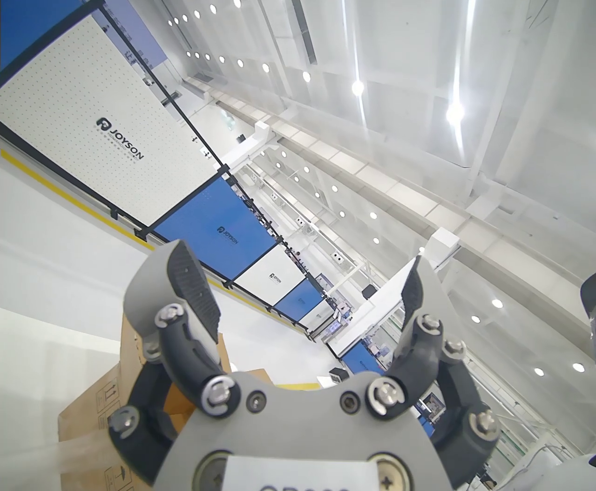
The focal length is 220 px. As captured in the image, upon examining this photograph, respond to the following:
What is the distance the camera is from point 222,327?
2.498m

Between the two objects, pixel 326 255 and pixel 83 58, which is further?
pixel 326 255

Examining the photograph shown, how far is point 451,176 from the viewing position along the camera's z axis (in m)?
7.945

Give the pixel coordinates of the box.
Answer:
[135,370]

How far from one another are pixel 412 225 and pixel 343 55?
7.157 m

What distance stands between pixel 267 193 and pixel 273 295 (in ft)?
31.200

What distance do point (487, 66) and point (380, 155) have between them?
462.9cm

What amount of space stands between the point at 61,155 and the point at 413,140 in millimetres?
9765

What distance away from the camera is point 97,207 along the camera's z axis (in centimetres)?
191.3

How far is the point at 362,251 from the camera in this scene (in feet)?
37.660

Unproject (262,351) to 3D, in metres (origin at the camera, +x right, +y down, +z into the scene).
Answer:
(-0.560, 1.433, 2.966)

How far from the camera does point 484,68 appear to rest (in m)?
5.352

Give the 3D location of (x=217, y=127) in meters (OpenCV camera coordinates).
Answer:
(-5.465, -7.456, 13.789)

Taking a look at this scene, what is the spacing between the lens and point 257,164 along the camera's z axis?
13766 mm

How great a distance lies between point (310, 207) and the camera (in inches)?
503.75

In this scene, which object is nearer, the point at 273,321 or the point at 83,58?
the point at 83,58

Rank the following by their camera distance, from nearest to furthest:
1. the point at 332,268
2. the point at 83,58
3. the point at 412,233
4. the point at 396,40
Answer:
the point at 83,58, the point at 396,40, the point at 412,233, the point at 332,268

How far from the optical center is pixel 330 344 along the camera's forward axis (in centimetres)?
741.2
